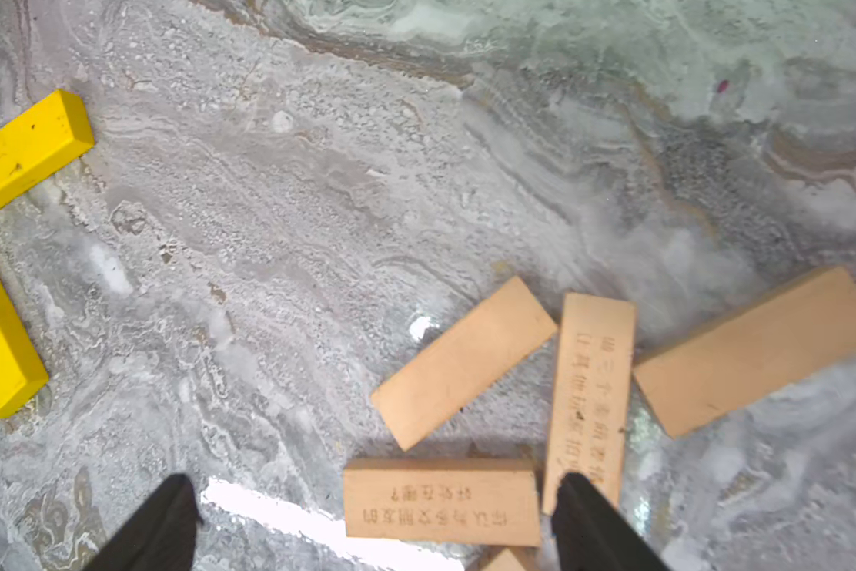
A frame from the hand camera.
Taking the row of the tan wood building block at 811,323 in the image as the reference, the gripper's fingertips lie below it.
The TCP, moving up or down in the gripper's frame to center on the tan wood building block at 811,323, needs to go 21 mm down.
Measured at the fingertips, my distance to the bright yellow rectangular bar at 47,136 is 253 mm.
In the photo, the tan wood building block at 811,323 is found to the right of the gripper.
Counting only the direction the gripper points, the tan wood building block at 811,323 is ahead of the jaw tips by 77 mm.
